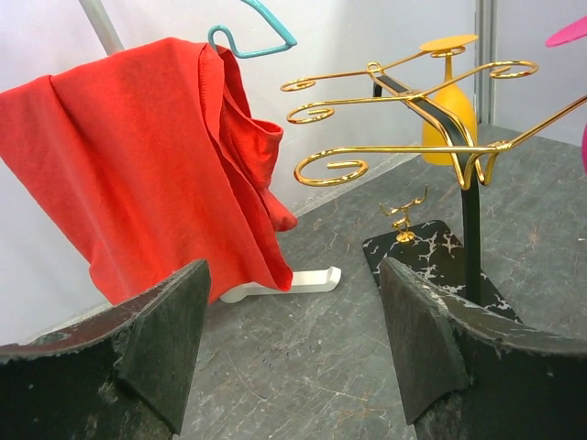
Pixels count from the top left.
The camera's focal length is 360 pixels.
Need depth of the spot at pixel (352, 407) from the camera. Report lengths in cm. 40.2 cm
How far does the spot at pixel (98, 142) sit from the spot at pixel (168, 304)? Report lengths in cm. 34.7 cm
Seen from the camera, which is farther off, the spot at pixel (98, 142) or the spot at pixel (168, 304)? the spot at pixel (98, 142)
Can you see whether the spot at pixel (176, 287) or the spot at pixel (37, 177) is farther from the camera? the spot at pixel (37, 177)
How far back from the lens is the spot at pixel (389, 104)? Report lengths in cm. 74.5 cm
Estimate the camera's range to the spot at pixel (14, 111). Report lengths in cm. 36.4 cm
